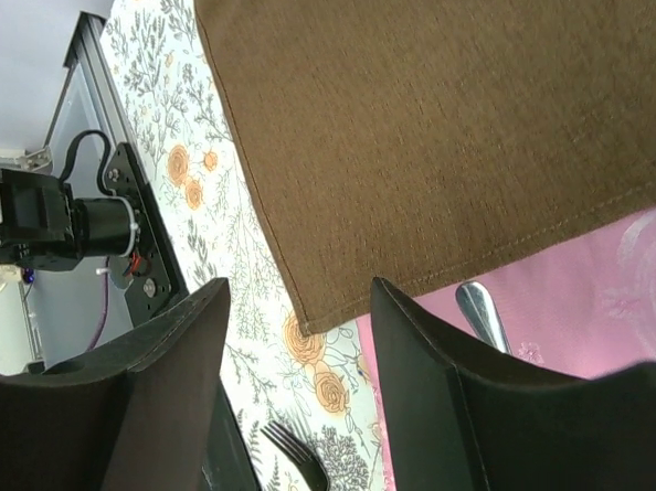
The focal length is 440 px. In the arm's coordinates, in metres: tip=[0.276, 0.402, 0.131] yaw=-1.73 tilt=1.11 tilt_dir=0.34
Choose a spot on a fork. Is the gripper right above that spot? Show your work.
Fork: pixel (296, 451)
Where the gripper would land: (440, 272)
Error right in the picture ≈ -0.116 m
Error up in the picture ≈ -0.132 m
Picture right, in the arm's axes = (cos(yaw), sin(yaw)) = (cos(-1.73), sin(-1.73)) = (-0.159, -0.987)
Picture up, in the arm's axes = (-sin(yaw), cos(yaw)) = (0.987, -0.159)
Move = error right * picture right + error up * picture up = -0.116 * (-0.159, -0.987) + (-0.132) * (0.987, -0.159) = (-0.112, 0.135) m
New position = tip + move = (0.276, 0.402) + (-0.112, 0.135) = (0.164, 0.537) m
Length of the move = sqrt((-0.112)^2 + 0.135^2) = 0.175 m
Lined up (within 0.02 m)? 0.175 >= 0.02, so no
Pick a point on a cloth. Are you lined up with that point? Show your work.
Cloth: pixel (441, 120)
Where the gripper would land: (440, 272)
Error right in the picture ≈ -0.001 m
Error up in the picture ≈ 0.080 m
Picture right, in the arm's axes = (cos(yaw), sin(yaw)) = (cos(-1.73), sin(-1.73)) = (-0.159, -0.987)
Picture up, in the arm's axes = (-sin(yaw), cos(yaw)) = (0.987, -0.159)
Move = error right * picture right + error up * picture up = -0.001 * (-0.159, -0.987) + 0.080 * (0.987, -0.159) = (0.079, -0.012) m
New position = tip + move = (0.276, 0.402) + (0.079, -0.012) = (0.355, 0.390) m
Length of the move = sqrt(0.079^2 + (-0.012)^2) = 0.080 m
Lined up (within 0.02 m)? 0.080 >= 0.02, so no
